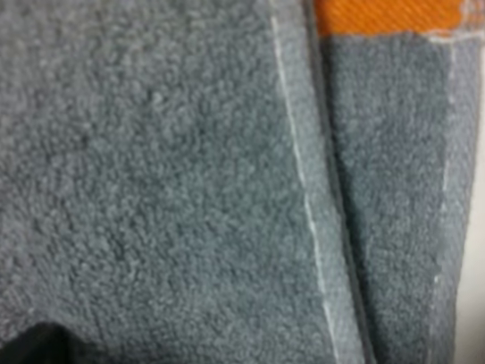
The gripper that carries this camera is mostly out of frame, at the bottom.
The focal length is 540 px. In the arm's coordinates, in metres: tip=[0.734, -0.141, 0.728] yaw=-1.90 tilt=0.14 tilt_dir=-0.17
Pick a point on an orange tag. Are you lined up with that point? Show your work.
Orange tag: at (388, 15)
Going straight down, the gripper lands at: (282, 356)
Offset right in the picture: about 0.020 m
Offset up in the picture: about 0.070 m
Picture right, in the arm's axes = (cos(yaw), sin(yaw)) = (cos(-1.90), sin(-1.90)) = (-0.323, -0.946)
Picture up, in the arm's axes = (-sin(yaw), cos(yaw)) = (0.946, -0.323)
Move = offset right * picture right + offset up * picture up = 0.020 * (-0.323, -0.946) + 0.070 * (0.946, -0.323) = (0.060, -0.042) m
Target = tip + move = (0.734, -0.141) + (0.060, -0.042) = (0.794, -0.183) m
Length of the move = sqrt(0.060^2 + (-0.042)^2) = 0.073 m
Lined up (within 0.02 m)? 0.073 >= 0.02, so no
